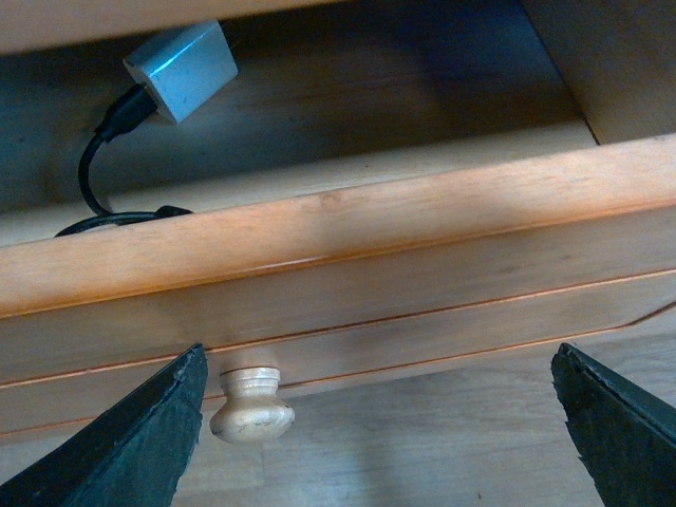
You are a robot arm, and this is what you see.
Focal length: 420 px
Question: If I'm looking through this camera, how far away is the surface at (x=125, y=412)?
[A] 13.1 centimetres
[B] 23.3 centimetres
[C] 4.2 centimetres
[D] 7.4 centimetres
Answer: [D]

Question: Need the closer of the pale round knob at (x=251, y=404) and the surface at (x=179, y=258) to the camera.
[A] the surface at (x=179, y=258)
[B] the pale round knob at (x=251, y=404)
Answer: [A]

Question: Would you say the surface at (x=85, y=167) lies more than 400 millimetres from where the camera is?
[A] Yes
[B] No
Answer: [B]

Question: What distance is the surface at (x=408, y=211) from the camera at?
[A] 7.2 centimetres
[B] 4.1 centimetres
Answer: [A]

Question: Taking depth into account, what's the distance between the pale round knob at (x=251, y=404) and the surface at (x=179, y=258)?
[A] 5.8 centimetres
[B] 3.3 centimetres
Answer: [A]

